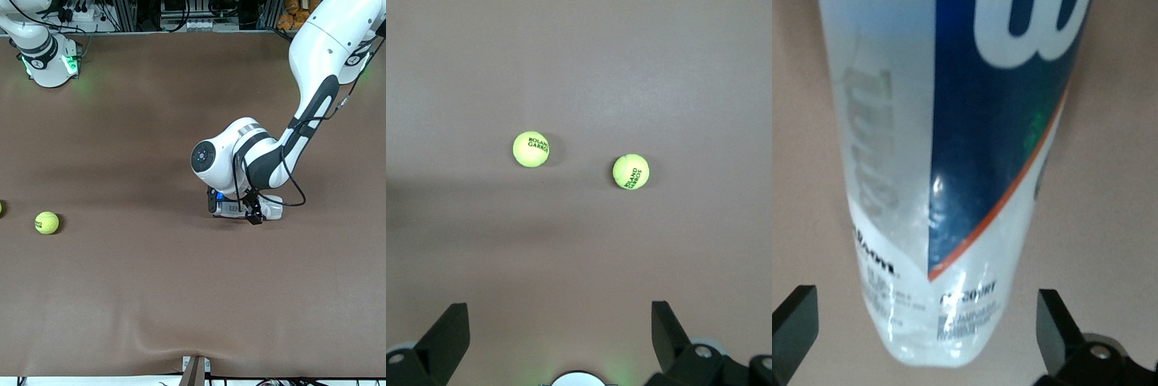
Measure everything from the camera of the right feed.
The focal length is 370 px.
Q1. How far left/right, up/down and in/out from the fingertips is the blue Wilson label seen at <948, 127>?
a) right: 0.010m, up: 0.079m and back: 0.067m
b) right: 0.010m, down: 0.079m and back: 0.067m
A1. a

